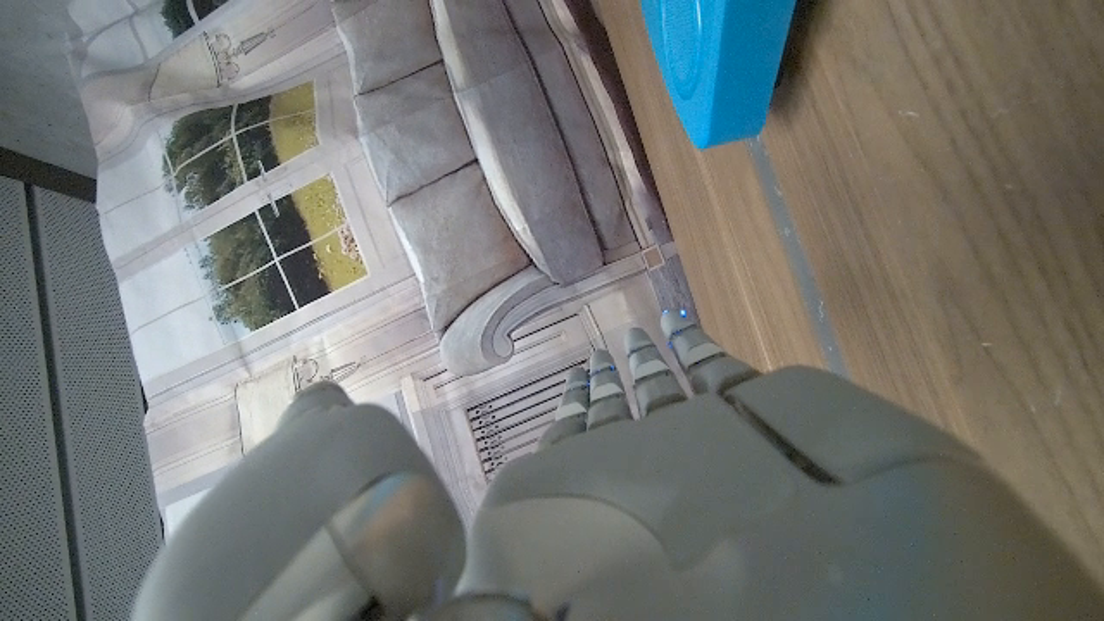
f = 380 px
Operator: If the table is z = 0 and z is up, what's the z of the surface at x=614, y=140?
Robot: It's 0.035 meters up.
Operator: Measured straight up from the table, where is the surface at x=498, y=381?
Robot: Its height is 0.276 meters.
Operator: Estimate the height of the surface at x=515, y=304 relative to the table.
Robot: Its height is 0.227 meters.
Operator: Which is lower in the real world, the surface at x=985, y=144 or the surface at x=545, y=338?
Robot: It's the surface at x=985, y=144.
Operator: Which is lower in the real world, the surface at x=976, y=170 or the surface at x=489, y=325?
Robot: It's the surface at x=976, y=170.
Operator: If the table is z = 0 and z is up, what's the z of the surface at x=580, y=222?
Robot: It's 0.112 meters up.
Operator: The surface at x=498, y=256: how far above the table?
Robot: Its height is 0.235 meters.
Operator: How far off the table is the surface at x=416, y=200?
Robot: Its height is 0.327 meters.
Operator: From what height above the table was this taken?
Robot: It's 0.130 meters up.
